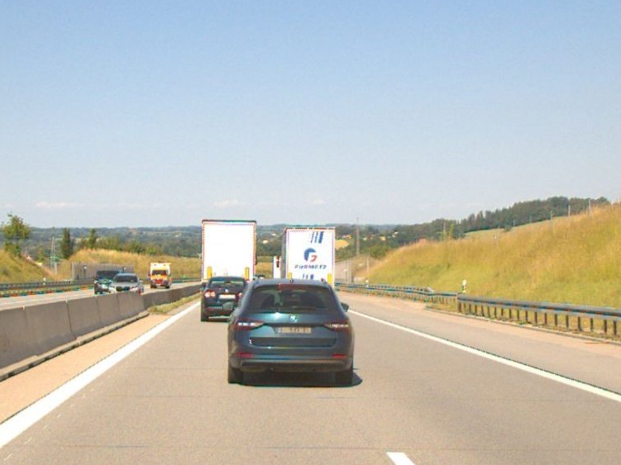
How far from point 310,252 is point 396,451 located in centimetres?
5748

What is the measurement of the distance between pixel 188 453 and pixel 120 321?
29.1m

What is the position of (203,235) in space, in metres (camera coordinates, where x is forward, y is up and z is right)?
(63.15, -0.14, -5.09)

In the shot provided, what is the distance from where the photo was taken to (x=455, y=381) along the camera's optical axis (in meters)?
19.6

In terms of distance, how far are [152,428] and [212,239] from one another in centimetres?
4965

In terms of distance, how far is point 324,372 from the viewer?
55.8 ft

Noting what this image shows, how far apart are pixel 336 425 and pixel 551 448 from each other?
248 cm

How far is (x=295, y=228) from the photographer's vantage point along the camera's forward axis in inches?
2724

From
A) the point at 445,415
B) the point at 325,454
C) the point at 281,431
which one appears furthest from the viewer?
the point at 445,415

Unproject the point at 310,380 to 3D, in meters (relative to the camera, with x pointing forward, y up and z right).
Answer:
(19.68, -2.09, -0.01)

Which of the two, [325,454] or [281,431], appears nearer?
[325,454]

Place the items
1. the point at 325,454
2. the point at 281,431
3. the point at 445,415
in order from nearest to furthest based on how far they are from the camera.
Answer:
the point at 325,454 < the point at 281,431 < the point at 445,415

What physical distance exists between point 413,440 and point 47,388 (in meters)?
7.20

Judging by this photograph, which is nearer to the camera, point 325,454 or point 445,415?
point 325,454

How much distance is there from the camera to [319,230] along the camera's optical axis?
2730 inches

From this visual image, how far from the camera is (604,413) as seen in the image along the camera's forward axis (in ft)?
50.5

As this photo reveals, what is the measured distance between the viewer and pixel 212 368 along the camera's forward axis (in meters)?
22.0

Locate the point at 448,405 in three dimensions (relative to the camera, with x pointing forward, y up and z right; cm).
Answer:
(1602, -199, 165)

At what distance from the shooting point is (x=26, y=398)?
16.6 m

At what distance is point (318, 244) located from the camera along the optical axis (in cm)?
6929

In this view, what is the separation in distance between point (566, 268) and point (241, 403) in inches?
1480

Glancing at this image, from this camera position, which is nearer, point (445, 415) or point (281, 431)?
point (281, 431)

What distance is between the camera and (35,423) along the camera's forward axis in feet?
45.1
